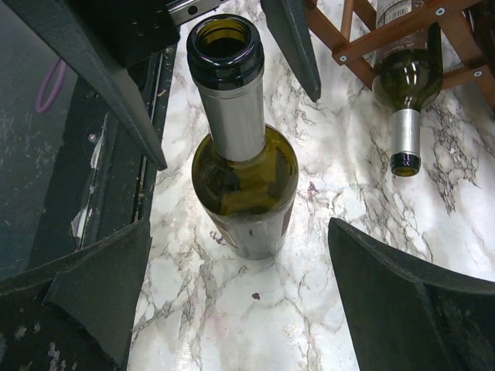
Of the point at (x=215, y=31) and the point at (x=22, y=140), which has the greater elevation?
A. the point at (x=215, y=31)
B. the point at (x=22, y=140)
A. the point at (x=215, y=31)
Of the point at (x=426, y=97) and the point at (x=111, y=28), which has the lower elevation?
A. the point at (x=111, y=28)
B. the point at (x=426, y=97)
B. the point at (x=426, y=97)
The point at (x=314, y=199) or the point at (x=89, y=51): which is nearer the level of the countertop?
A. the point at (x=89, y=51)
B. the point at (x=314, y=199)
B. the point at (x=314, y=199)
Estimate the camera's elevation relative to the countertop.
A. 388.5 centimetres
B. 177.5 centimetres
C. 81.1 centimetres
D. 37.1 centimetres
D. 37.1 centimetres
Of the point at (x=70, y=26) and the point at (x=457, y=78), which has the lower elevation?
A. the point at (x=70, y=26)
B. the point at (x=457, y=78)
B. the point at (x=457, y=78)
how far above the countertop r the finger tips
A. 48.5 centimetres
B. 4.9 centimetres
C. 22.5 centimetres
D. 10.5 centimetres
C. 22.5 centimetres
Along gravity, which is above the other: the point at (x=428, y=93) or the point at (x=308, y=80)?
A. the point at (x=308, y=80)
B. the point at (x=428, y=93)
A. the point at (x=308, y=80)
